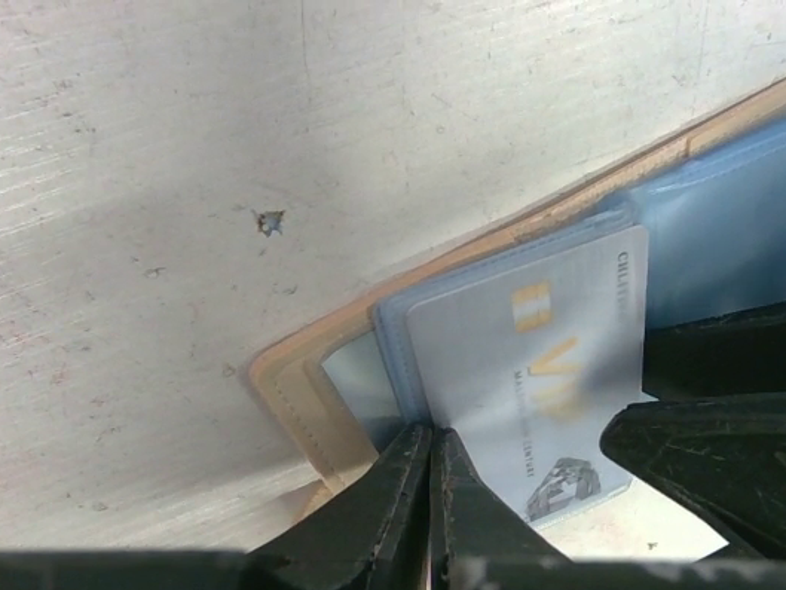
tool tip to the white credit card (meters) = 0.032
